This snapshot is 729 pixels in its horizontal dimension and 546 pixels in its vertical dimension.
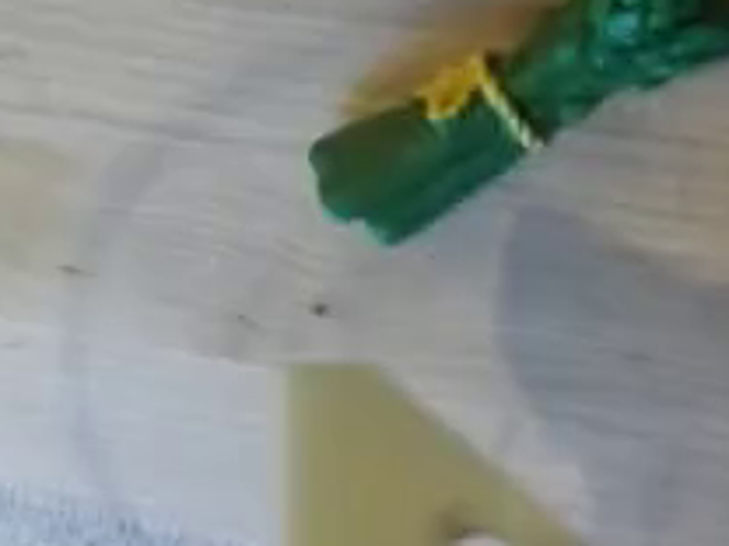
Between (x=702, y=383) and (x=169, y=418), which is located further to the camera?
(x=169, y=418)

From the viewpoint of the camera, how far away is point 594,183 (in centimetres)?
28.3

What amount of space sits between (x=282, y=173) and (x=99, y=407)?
0.08m

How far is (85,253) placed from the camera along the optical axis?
12.85 inches

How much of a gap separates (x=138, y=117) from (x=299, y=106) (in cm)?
4.4

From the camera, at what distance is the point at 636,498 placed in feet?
0.93

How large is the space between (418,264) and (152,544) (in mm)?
100

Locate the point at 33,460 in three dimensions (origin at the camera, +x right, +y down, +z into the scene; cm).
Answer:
(-8.6, 4.9, 33.3)

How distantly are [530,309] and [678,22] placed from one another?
73 millimetres

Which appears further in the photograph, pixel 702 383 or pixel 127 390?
pixel 127 390

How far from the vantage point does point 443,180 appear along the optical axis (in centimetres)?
27.7

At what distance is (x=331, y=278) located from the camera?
305 millimetres

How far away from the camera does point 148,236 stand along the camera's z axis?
320 mm

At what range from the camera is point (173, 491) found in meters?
0.32

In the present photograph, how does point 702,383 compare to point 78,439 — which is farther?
point 78,439

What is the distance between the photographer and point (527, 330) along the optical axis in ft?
0.95

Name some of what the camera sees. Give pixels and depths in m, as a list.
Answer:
- vegetable (537,71): 0.267 m

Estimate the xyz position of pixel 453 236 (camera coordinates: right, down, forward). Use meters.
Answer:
(0.021, -0.009, 0.294)
